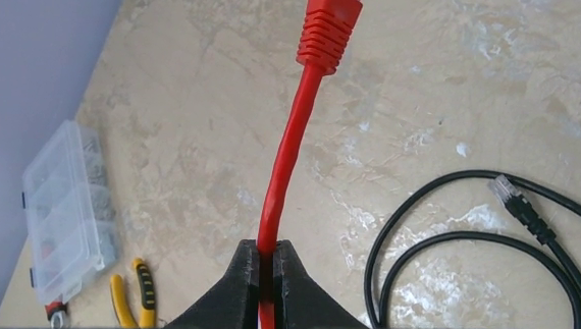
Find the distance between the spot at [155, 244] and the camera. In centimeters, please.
roughly 47 centimeters
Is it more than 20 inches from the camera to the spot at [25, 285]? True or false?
true
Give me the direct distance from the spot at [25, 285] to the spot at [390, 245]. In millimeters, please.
roughly 596 millimeters
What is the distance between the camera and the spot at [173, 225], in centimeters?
roughly 46 centimeters
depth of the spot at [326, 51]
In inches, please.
roughly 5 inches
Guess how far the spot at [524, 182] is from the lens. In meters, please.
roughly 0.27 meters
